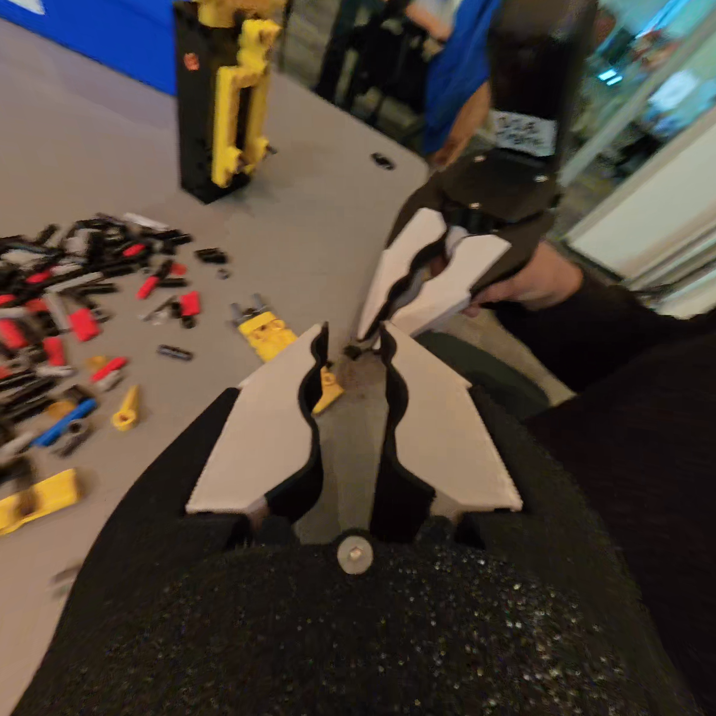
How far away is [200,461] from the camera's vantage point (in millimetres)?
72

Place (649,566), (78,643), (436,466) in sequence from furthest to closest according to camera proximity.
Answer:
(649,566) → (436,466) → (78,643)

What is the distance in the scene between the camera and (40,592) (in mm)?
112

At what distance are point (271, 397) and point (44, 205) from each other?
0.22 m

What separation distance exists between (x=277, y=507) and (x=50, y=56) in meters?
0.41

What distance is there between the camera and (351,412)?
20.0 centimetres

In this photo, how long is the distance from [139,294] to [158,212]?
7.8 cm

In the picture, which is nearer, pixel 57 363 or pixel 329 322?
pixel 57 363

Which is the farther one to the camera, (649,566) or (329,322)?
(329,322)

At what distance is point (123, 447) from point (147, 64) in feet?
1.10

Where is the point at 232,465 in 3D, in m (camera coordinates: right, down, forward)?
(-0.029, 0.025, 0.071)

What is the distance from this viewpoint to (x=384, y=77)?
1.45 metres

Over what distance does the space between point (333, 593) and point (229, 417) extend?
51 mm

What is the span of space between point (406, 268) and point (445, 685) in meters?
0.19

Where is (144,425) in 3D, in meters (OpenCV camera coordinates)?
(-0.104, 0.033, 0.151)

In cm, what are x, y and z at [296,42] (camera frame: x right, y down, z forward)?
(-48.7, -248.6, 243.9)

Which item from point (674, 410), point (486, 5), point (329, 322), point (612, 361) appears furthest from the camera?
point (486, 5)

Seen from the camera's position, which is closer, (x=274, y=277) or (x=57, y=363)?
(x=57, y=363)

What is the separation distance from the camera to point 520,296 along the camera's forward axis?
0.885ft

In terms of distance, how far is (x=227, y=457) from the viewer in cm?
7.3

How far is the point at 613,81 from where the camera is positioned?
3.77 metres

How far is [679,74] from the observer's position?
2952mm

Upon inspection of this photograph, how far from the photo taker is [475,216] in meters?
0.20
